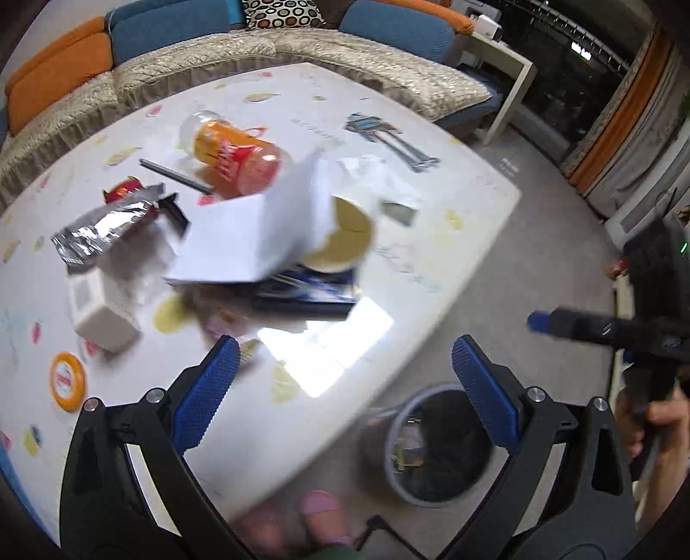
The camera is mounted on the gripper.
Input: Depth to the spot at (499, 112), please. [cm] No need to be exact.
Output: 133 cm.
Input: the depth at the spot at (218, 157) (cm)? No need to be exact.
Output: 25 cm.
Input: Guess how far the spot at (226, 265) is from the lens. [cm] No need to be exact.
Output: 18 cm.
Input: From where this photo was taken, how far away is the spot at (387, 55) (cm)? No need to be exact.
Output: 87 cm.
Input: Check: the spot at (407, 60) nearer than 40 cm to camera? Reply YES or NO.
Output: NO.
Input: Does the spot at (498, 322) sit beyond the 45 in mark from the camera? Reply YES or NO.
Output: NO.
